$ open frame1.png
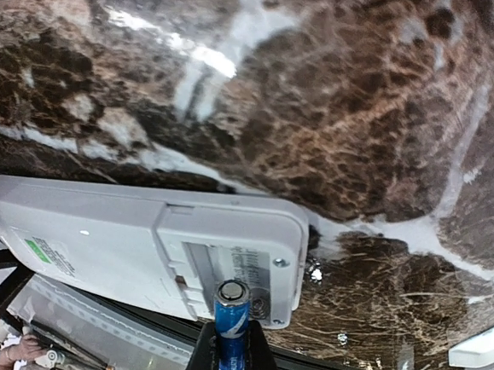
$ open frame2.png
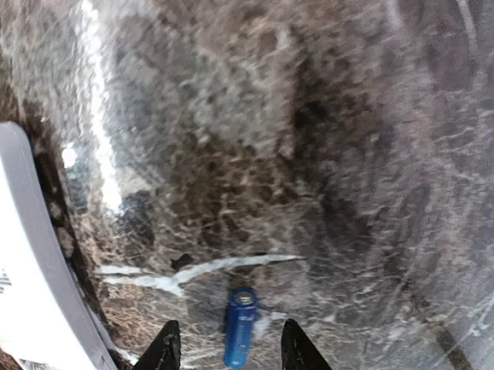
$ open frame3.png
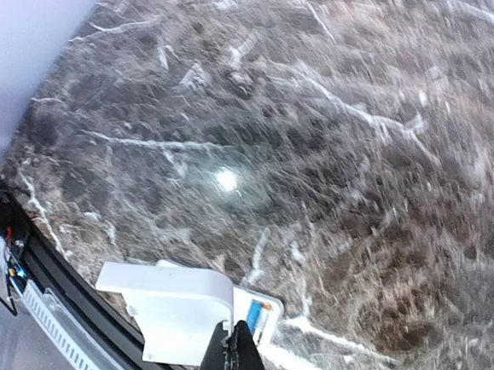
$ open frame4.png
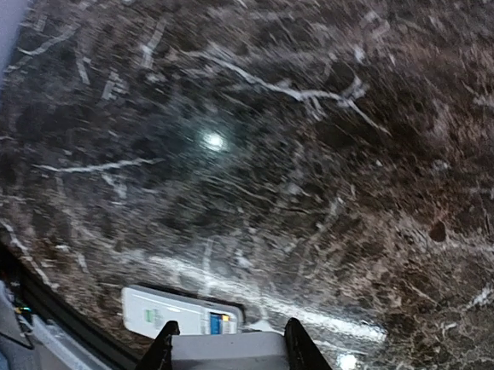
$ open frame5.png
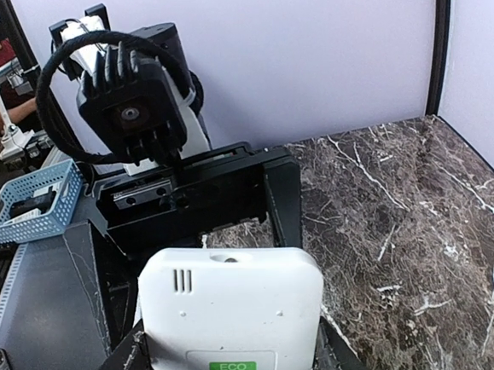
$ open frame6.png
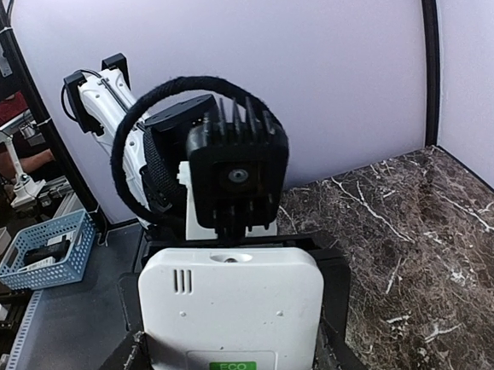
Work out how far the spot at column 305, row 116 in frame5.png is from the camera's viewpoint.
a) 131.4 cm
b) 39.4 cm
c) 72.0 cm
c
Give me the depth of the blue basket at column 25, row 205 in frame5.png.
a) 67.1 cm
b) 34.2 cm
a
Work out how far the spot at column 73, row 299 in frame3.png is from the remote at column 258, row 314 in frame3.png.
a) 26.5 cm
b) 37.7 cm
a
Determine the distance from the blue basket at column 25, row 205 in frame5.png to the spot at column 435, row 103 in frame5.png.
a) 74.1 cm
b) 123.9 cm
b
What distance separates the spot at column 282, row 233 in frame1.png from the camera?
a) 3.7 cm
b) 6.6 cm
b
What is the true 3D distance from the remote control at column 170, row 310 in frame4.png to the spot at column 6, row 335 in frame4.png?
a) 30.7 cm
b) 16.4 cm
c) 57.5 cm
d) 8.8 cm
c
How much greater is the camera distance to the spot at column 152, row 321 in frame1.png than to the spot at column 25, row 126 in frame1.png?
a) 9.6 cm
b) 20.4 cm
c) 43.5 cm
a
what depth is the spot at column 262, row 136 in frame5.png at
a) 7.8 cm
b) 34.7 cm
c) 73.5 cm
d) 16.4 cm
c
